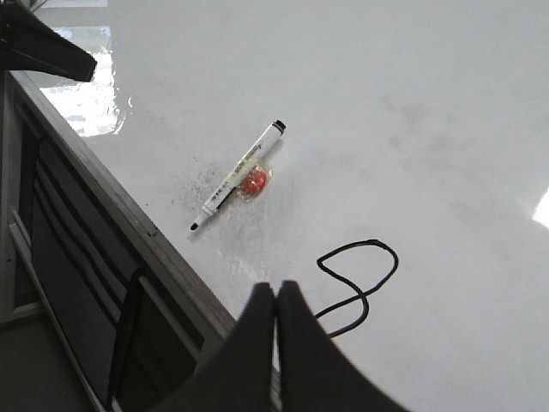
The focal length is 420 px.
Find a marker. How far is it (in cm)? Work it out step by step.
Position in the image: (271, 135)
Edges: (191, 229), (281, 123)
Span in pixels = sqrt((281 - 191)**2 + (229 - 123)**2) = 139 px
Actual span ~ 14.2 cm
Distance = focal length * actual span / span in pixels = 420 * 14.2 / 139 = 42.9 cm
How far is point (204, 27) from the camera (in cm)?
58.3
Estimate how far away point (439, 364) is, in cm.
29.3
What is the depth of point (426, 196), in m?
0.352
